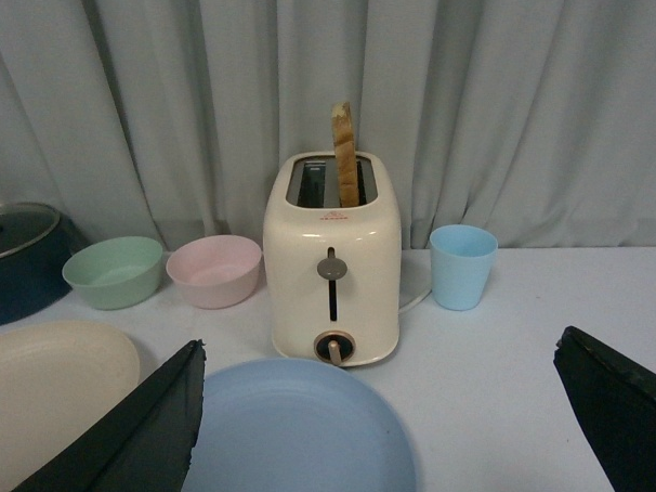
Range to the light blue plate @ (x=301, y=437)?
Roughly 36.3 centimetres from the viewpoint.
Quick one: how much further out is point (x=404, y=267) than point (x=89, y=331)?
About 11.7 centimetres.
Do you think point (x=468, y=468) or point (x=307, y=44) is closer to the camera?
Pretty sure it's point (x=468, y=468).
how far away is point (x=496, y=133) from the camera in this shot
51.0 centimetres, roughly.
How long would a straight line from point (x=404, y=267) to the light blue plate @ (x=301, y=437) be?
Somewhere around 28.8 centimetres.
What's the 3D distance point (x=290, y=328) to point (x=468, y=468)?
My estimate is 19.0 centimetres.
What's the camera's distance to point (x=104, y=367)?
The depth is 43.8 centimetres.
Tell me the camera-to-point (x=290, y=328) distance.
Maybe 40.7 centimetres.
